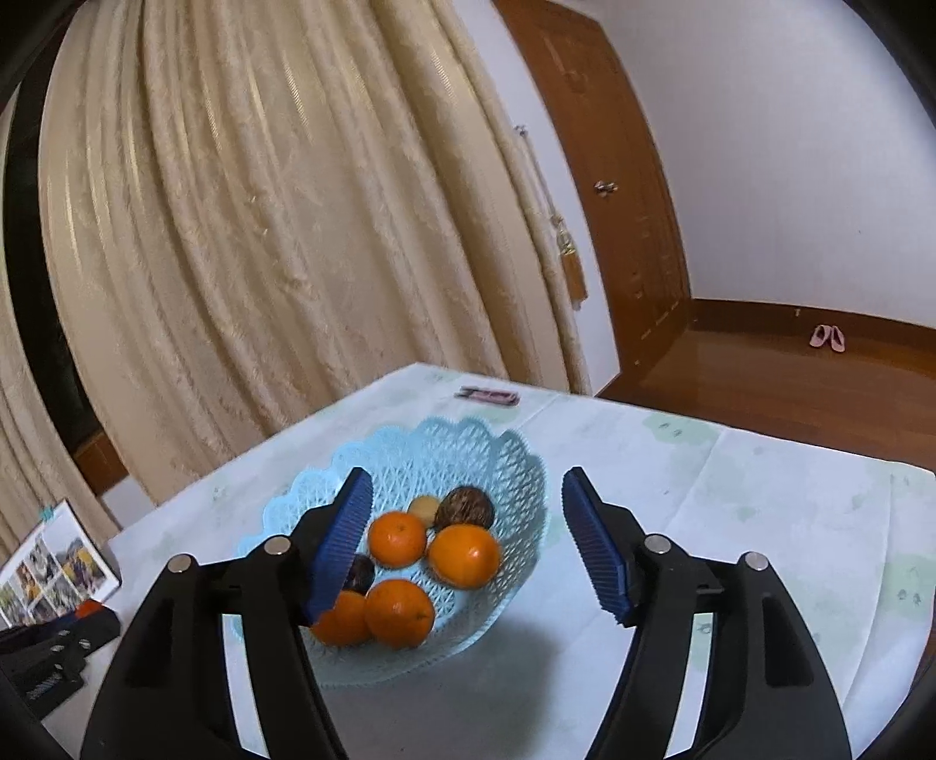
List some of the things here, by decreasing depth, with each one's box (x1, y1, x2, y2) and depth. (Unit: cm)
1. brown wooden door: [494, 0, 690, 384], 130.3 cm
2. curtain tassel: [515, 125, 589, 308], 118.0 cm
3. light blue plastic basket: [238, 417, 548, 686], 27.6 cm
4. brown round fruit: [434, 486, 494, 531], 22.0 cm
5. orange fruit: [368, 512, 427, 569], 20.6 cm
6. dark purple fruit: [343, 554, 375, 595], 19.7 cm
7. orange fruit: [428, 524, 501, 590], 17.6 cm
8. orange fruit: [310, 590, 371, 647], 15.6 cm
9. orange fruit: [364, 579, 435, 649], 15.1 cm

